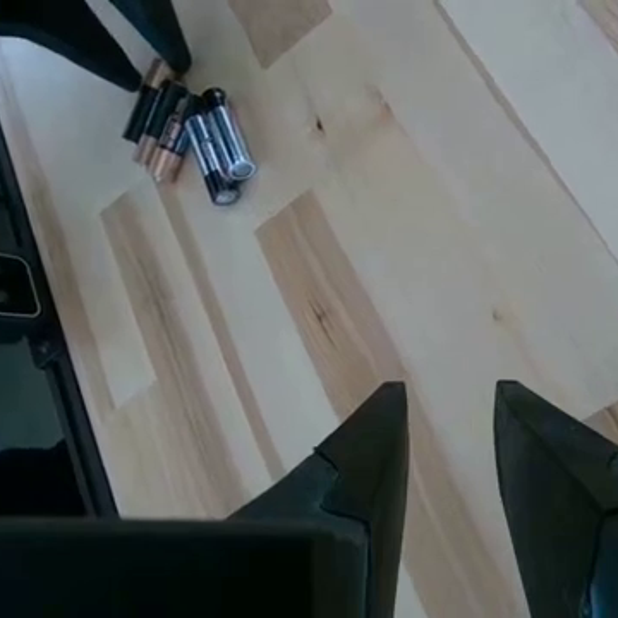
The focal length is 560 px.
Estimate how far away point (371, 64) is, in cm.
26.2
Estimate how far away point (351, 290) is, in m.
0.251
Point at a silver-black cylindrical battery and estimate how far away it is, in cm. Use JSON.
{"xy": [224, 191], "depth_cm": 27.5}
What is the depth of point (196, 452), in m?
0.276
